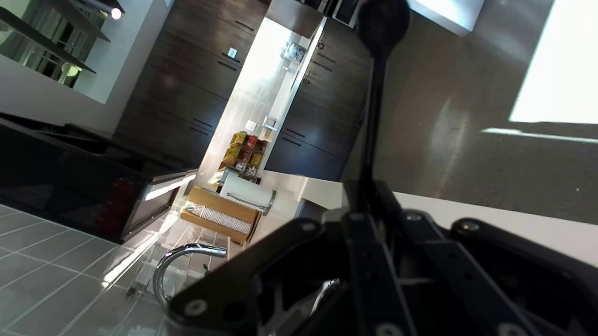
The distance between the lens and the surface at (348, 153) is 387 centimeters.
The distance from the camera to the bowl at (384, 26) is 14 centimeters.
The extra depth of the surface at (100, 69) over the surface at (486, 71) is 141 centimeters.
From the viewpoint of this photo, the surface at (192, 125) is 399 centimeters away.
The distance from the surface at (486, 71) to the bowl at (384, 26) is 253 centimeters.
From where the picture was taken, the surface at (71, 240) is about 148 centimeters away.
Looking through the camera, the surface at (585, 85) is about 156 centimeters away.
